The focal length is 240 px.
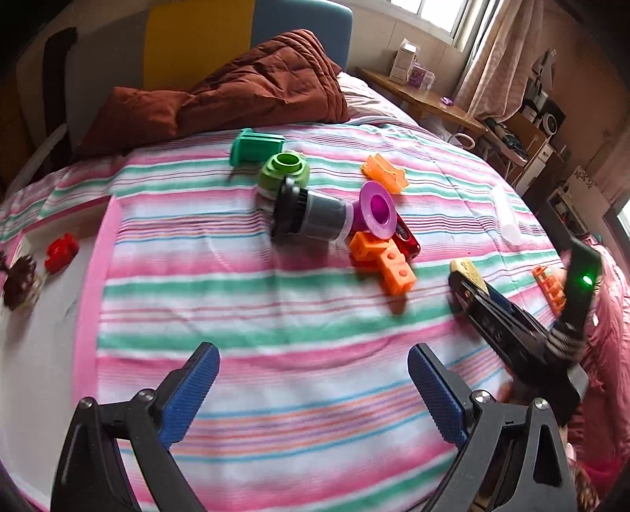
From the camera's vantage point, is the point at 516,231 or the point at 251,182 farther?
the point at 516,231

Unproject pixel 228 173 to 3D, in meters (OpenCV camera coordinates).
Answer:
(-0.102, -0.122, 0.260)

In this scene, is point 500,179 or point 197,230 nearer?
point 197,230

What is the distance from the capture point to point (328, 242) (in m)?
0.231

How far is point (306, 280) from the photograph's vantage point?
202 mm

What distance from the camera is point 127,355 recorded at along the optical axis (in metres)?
0.133

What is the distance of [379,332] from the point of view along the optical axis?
0.187 m

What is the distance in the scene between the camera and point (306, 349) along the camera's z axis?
0.168 m

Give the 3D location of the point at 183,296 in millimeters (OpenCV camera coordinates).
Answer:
(-101, 17, 170)

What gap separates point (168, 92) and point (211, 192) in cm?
23.0

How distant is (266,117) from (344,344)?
1.163ft

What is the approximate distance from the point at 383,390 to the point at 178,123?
41.5 cm

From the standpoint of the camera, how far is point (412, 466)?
12.5 cm

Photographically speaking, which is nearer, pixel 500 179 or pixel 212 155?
pixel 212 155

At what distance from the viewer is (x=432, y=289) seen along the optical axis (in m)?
0.224

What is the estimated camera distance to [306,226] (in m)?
0.199

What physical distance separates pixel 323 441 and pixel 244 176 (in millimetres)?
277

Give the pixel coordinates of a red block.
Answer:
[61, 253]
